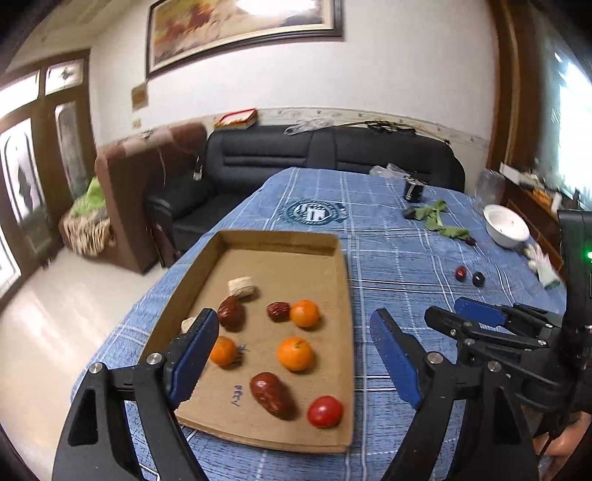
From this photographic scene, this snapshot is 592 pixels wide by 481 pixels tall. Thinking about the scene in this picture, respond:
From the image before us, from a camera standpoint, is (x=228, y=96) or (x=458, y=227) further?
(x=228, y=96)

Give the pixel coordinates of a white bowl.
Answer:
(505, 226)

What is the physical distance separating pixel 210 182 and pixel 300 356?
156.1cm

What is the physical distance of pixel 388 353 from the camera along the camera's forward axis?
8.9 centimetres

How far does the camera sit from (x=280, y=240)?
1.222 feet

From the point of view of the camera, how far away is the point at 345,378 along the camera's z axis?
0.610ft

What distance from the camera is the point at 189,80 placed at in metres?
1.440

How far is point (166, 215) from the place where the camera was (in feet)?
4.000

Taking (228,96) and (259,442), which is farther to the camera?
(228,96)

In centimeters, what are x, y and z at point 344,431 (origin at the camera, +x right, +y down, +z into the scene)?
(4.1, 15.3, 14.2)

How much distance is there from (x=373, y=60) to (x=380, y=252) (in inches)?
60.51

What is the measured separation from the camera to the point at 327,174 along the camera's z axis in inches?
28.30

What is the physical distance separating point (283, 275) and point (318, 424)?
0.217 metres

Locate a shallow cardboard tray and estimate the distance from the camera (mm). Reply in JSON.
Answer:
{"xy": [344, 281], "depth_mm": 279}

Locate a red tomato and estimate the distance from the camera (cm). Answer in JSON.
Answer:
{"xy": [325, 411], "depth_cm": 15.4}

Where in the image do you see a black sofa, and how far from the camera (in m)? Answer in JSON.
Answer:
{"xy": [326, 155], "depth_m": 1.331}

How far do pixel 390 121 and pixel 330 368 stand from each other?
5.323 ft

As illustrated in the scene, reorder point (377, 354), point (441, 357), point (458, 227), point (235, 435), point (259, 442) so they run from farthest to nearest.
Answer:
point (458, 227)
point (377, 354)
point (235, 435)
point (259, 442)
point (441, 357)

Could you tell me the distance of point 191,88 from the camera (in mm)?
1486

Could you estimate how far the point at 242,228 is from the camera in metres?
0.431

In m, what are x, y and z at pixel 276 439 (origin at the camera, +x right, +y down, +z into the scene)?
(-0.017, 0.170, 0.150)
